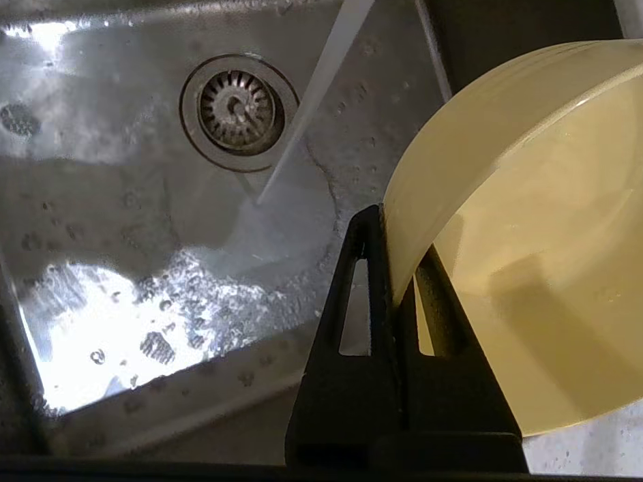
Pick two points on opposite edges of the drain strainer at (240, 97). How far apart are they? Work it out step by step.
Physical size ≈ 11.9 cm
Edges: (215, 164), (255, 58)
Size in the image = sqrt((255 - 215)^2 + (164 - 58)^2) = 113 px
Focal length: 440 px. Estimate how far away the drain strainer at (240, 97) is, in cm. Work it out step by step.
Depth = focal length * physical size / size in the image = 440 * 11.9 / 113 = 46.3 cm
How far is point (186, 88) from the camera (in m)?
0.43
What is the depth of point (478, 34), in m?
0.43
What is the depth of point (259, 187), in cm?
44.5
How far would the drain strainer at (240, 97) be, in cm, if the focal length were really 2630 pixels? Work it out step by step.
Depth = focal length * physical size / size in the image = 2630 * 11.9 / 113 = 277.0 cm
